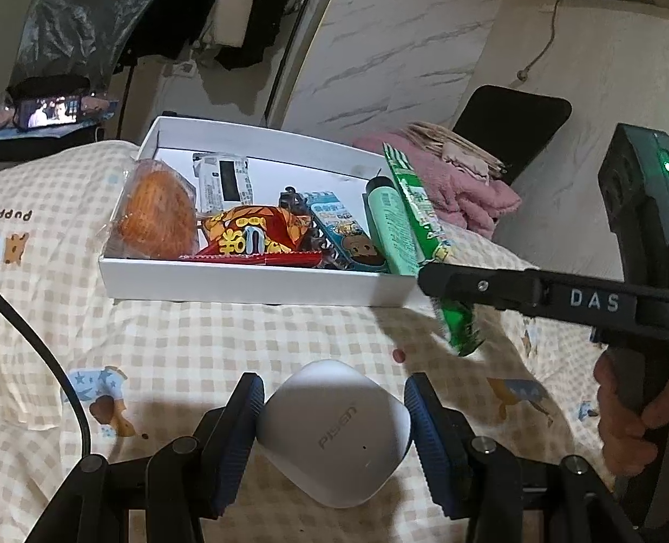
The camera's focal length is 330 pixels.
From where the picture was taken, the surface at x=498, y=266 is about 387 mm away.
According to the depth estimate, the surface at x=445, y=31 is 1048 mm from the camera.
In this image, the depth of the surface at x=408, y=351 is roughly 231 mm.
